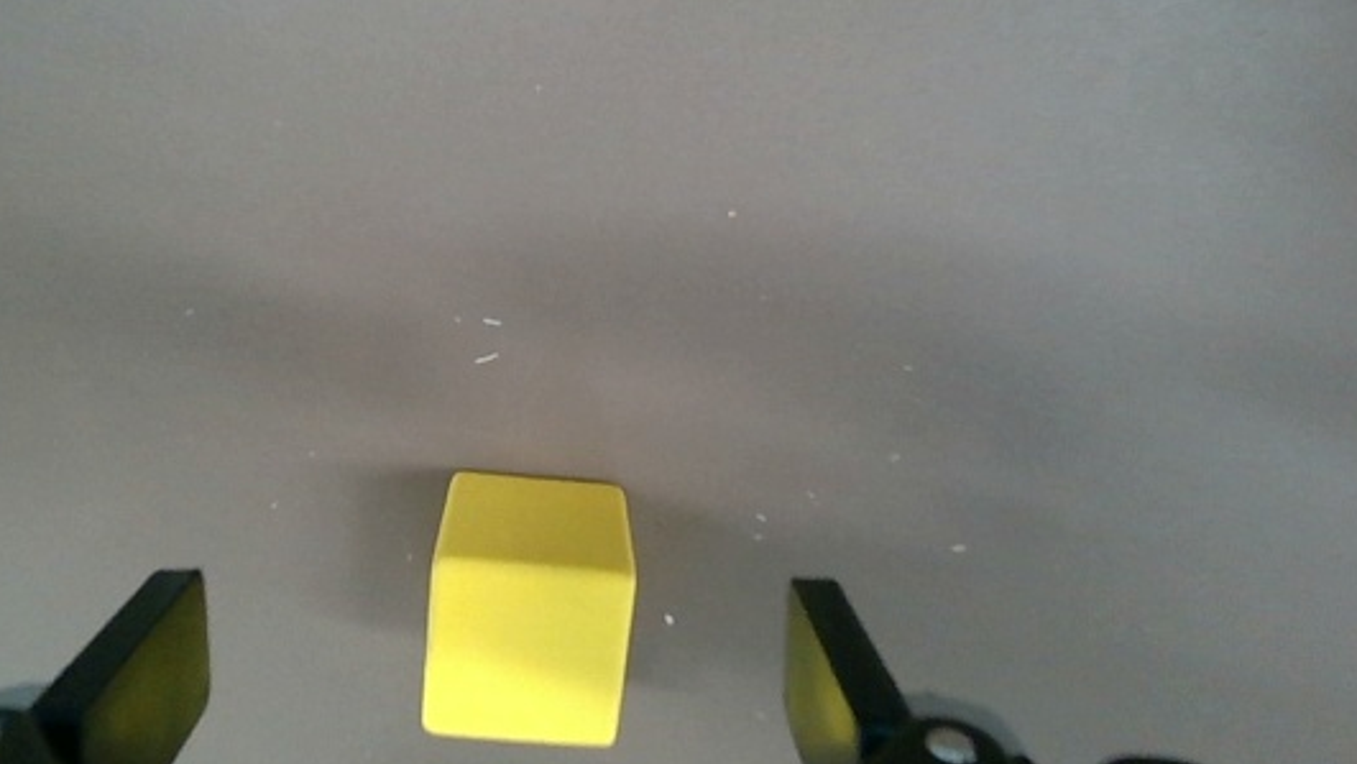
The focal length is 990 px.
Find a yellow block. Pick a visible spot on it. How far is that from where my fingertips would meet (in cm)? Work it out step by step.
Where the fingertips would meet: pixel (505, 601), depth ≈ 16.4 cm
Yellow block: pixel (532, 555), depth ≈ 24.9 cm
Ahead = object depth - fingertip depth = 24.9 - 16.4 = 8.5 cm
Right of the fingertips ≈ 0.1 cm
Down from the fingertips ≈ 1.9 cm
Straight-line distance = √(ahead² + right² + down²) = √(8.5² + 0.1² + 1.9²) = 8.7 cm
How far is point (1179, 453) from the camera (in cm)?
28.3
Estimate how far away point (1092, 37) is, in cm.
25.8
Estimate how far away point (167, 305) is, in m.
0.277
